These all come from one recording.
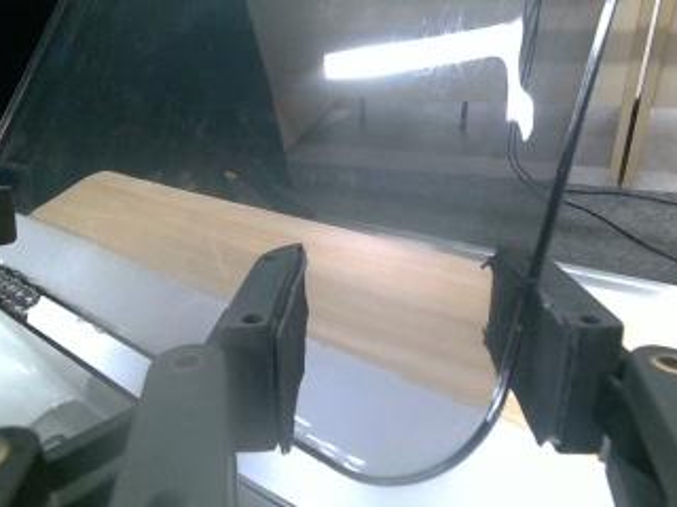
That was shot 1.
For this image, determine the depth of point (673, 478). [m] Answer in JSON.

{"answer_m": 0.048}

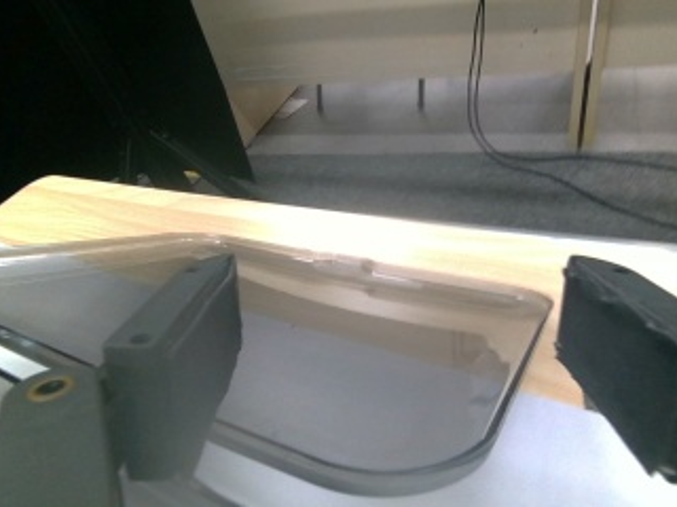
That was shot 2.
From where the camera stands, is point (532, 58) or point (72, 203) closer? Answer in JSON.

{"answer": "point (72, 203)"}

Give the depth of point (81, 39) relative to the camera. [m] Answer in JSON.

{"answer_m": 1.181}

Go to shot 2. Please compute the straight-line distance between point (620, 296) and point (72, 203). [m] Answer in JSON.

{"answer_m": 0.459}

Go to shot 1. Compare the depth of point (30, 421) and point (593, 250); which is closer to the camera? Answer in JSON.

{"answer": "point (30, 421)"}

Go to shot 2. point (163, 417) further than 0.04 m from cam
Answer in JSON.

{"answer": true}

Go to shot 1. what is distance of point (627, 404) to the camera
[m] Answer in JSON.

{"answer_m": 0.062}

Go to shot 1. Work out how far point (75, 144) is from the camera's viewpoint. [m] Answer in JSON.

{"answer_m": 0.203}

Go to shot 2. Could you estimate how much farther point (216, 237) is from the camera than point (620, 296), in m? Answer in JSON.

{"answer_m": 0.256}

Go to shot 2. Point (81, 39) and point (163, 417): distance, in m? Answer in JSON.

{"answer_m": 1.398}

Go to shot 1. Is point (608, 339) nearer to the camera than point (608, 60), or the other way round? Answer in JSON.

{"answer": "point (608, 339)"}

